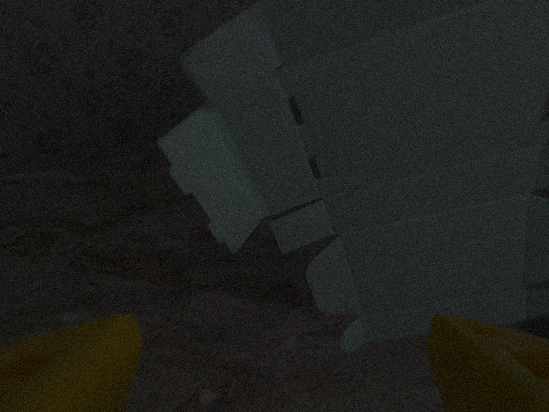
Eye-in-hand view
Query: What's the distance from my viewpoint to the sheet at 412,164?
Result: 22.8 cm
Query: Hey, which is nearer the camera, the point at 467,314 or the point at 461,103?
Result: the point at 461,103
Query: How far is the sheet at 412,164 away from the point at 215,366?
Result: 33.0 cm
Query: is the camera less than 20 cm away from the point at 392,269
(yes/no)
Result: no
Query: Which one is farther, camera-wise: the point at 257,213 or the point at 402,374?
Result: the point at 402,374
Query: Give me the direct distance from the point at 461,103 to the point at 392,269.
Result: 14.4 cm
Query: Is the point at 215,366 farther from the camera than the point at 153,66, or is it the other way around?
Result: the point at 153,66
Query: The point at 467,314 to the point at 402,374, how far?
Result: 23.3 cm
